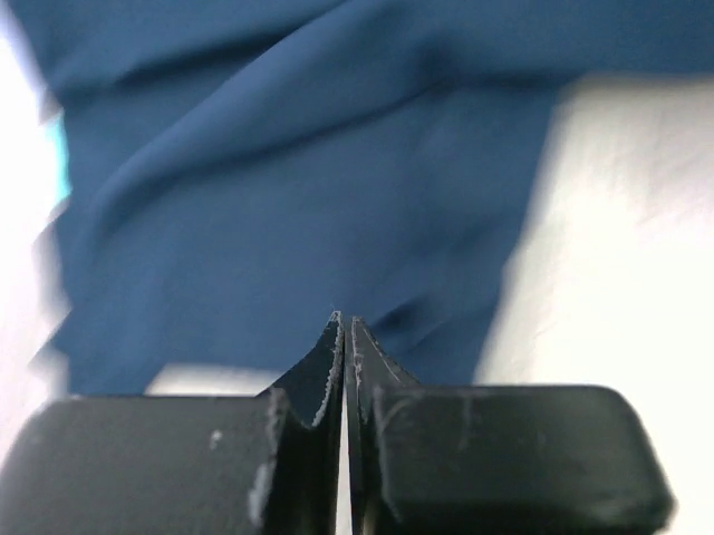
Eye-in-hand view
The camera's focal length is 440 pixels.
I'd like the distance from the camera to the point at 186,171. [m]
0.250

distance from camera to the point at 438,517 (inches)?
1.1

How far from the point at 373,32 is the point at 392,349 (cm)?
13.8

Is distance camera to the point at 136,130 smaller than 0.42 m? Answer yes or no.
yes

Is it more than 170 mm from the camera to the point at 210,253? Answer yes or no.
yes

